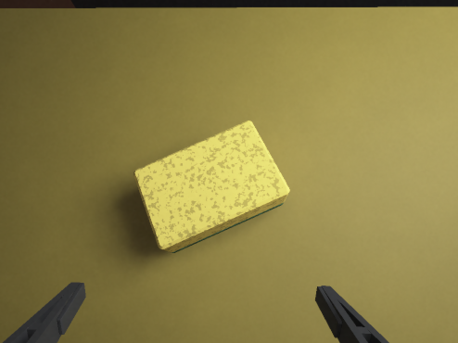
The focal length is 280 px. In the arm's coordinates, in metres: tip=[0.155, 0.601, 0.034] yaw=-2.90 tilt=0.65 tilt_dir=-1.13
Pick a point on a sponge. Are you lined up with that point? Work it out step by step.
Sponge: pixel (209, 187)
Going straight down, the gripper lands at: (223, 283)
Offset right in the picture ≈ -0.007 m
Offset up in the picture ≈ 0.064 m
Picture right, in the arm's axes = (cos(yaw), sin(yaw)) = (cos(-2.90), sin(-2.90)) = (-0.971, -0.239)
Picture up, in the arm's axes = (-sin(yaw), cos(yaw)) = (0.239, -0.971)
Move = offset right × picture right + offset up × picture up = -0.007 × (-0.971, -0.239) + 0.064 × (0.239, -0.971) = (0.022, -0.060) m
New position = tip + move = (0.155, 0.601) + (0.022, -0.060) = (0.177, 0.541) m
Length of the move = √(0.022² + (-0.060)²) = 0.064 m
Lined up (within 0.02 m)? 0.064 ≥ 0.02, so no
